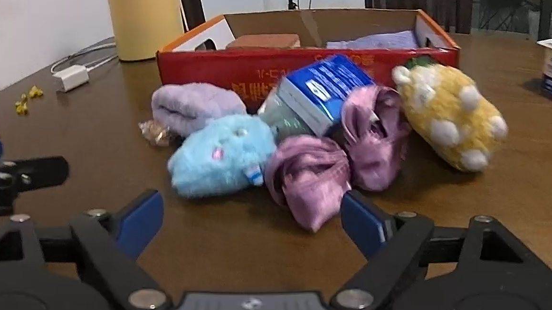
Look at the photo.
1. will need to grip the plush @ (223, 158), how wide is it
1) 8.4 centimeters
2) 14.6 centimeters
1) 8.4 centimeters
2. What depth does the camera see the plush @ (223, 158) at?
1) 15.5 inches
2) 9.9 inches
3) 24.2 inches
2) 9.9 inches
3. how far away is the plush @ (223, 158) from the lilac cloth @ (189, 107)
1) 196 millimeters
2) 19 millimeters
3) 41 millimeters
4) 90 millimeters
4) 90 millimeters
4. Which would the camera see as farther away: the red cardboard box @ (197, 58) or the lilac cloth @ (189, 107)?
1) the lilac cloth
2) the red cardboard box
2) the red cardboard box
